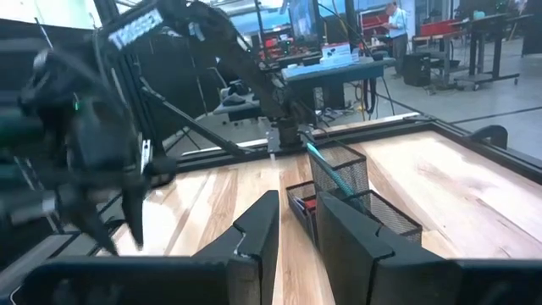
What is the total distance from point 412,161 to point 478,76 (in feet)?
14.478

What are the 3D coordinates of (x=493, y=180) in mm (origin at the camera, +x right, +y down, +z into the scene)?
(368, 43, 454)

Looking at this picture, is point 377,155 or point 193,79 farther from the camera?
point 193,79

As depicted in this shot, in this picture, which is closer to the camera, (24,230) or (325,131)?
(24,230)

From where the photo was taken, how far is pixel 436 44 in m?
4.106

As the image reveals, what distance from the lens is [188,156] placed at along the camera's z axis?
80.9 centimetres

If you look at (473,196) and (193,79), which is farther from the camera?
(193,79)

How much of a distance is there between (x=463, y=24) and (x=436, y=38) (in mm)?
347

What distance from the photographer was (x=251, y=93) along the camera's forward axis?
4.632 feet

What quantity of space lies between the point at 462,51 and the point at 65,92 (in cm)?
495.5

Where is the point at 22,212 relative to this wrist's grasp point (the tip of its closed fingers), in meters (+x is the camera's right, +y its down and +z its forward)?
(-0.246, 0.036, 0.148)

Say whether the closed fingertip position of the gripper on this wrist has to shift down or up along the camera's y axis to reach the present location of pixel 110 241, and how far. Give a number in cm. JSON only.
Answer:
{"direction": "down", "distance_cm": 7.7}

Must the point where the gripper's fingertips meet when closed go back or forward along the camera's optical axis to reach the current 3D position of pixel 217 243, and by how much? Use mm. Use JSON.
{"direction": "back", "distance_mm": 45}

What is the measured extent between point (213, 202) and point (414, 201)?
0.368 meters

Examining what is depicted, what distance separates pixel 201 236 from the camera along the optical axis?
0.457 metres

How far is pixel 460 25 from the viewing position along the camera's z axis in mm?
3845

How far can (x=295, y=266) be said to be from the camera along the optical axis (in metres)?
0.358

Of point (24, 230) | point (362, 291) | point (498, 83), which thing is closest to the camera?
point (362, 291)

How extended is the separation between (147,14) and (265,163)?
16.37 inches

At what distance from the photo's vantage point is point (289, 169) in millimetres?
645

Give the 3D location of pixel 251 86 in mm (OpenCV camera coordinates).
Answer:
(-45, -151, 618)

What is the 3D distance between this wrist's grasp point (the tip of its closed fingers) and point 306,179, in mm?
479

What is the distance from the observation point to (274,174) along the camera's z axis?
0.629m

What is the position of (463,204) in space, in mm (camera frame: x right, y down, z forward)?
(288, 76, 410)

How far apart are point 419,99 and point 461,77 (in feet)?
2.305

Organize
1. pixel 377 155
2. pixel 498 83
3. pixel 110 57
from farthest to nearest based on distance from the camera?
pixel 498 83, pixel 377 155, pixel 110 57

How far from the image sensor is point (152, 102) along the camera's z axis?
0.688 m
